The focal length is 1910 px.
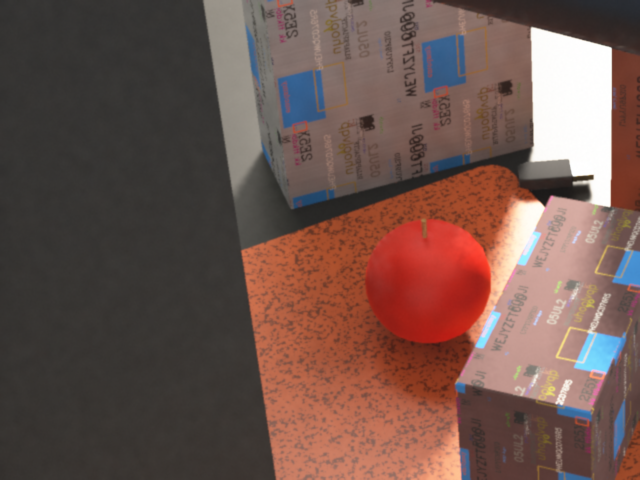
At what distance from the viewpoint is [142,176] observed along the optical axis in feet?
2.325

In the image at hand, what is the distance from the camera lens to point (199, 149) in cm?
71.0

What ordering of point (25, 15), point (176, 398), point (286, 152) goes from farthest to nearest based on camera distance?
point (286, 152)
point (176, 398)
point (25, 15)

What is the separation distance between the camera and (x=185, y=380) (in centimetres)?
77.6

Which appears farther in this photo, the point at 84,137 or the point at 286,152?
the point at 286,152

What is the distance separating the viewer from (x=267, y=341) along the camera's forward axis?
969mm

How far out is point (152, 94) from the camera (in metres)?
0.689

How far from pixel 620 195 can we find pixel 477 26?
120 mm

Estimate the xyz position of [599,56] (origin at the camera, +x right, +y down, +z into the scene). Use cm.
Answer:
(16.8, -11.0, 114.3)

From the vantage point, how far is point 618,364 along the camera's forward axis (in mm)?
833

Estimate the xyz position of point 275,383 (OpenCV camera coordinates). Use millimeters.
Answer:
(-22, 71, 945)

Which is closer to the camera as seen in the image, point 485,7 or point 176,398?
point 485,7

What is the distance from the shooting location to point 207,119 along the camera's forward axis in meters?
0.703

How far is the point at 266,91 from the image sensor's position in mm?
1033

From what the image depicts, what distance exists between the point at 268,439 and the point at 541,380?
0.119m

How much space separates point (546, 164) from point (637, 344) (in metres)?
0.205

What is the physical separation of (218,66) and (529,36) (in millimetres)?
225
